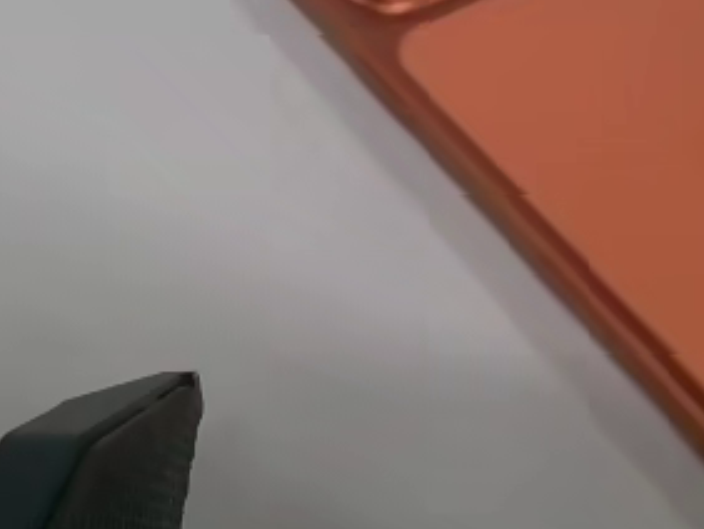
Along the camera's viewing axis, point (450, 313) is 0.16 metres out.
A straight line from point (450, 313) to point (96, 487) would be 0.09 metres long.
The depth at point (697, 487) is 0.14 metres.
The straight-line distance between point (697, 487) and point (428, 21) is 0.10 metres.
The depth of point (355, 8) exceeds that of point (627, 293) by 0.05 metres.
